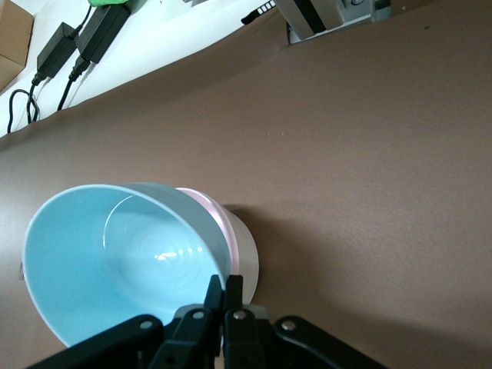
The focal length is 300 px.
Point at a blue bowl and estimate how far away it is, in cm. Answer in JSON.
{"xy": [115, 254], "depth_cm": 19.6}
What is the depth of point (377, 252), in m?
0.192
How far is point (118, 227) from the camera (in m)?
0.193
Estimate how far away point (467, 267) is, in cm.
16.4
